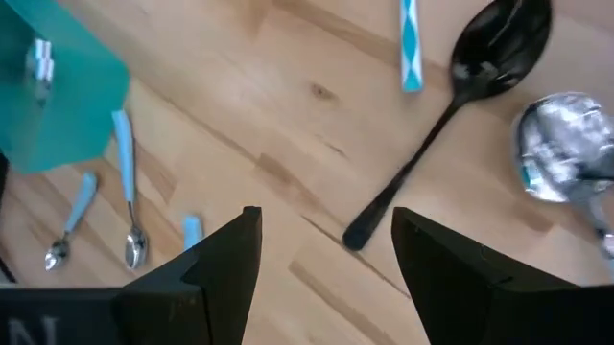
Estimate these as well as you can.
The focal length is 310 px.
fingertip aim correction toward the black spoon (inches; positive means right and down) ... [3.5, -2.4]
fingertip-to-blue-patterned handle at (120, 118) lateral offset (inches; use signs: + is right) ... -7.4
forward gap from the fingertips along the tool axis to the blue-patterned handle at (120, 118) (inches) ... 7.9
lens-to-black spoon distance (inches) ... 6.2
